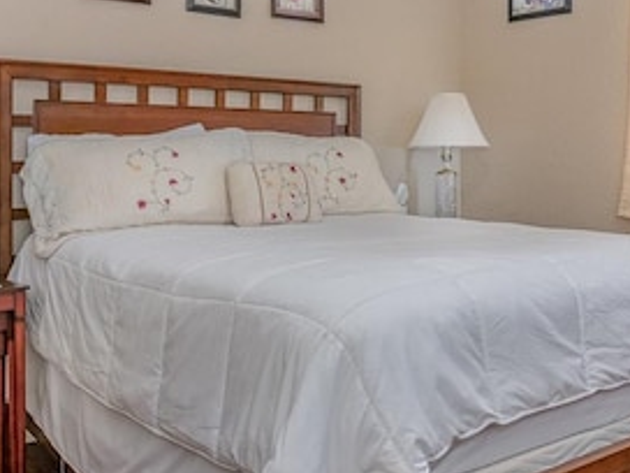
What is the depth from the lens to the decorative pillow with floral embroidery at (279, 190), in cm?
287.3
